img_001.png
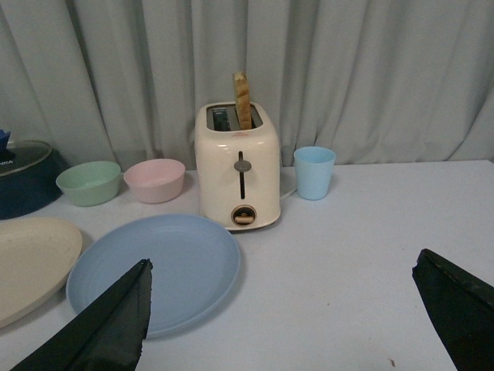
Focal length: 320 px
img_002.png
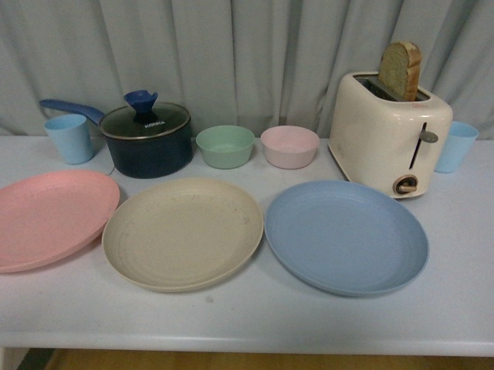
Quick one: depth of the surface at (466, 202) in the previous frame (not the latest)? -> 23.8 inches
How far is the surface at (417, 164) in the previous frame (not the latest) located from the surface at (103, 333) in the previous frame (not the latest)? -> 31.3 inches
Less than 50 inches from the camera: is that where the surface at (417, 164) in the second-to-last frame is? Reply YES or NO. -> YES
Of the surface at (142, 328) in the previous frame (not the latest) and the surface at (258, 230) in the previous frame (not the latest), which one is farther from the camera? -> the surface at (258, 230) in the previous frame (not the latest)
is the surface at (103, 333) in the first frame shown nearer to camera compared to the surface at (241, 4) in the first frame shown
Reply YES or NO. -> YES
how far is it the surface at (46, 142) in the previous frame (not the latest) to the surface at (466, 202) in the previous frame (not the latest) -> 33.4 inches
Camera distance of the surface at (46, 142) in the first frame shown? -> 26.5 inches
